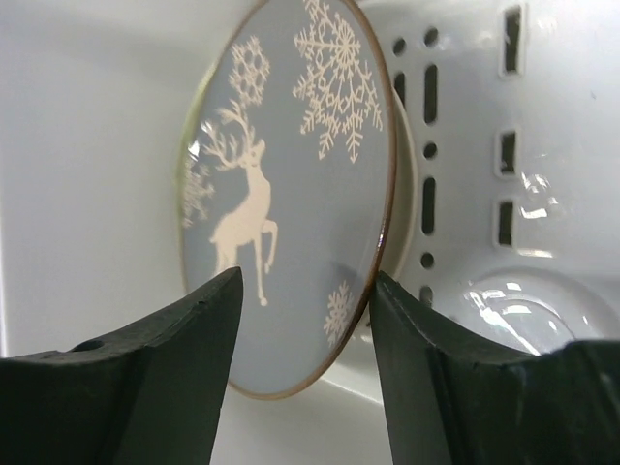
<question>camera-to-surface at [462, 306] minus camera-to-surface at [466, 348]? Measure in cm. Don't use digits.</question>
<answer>twelve centimetres</answer>
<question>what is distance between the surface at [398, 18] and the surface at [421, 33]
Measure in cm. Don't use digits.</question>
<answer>two centimetres</answer>
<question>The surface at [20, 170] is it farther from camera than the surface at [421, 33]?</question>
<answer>yes</answer>
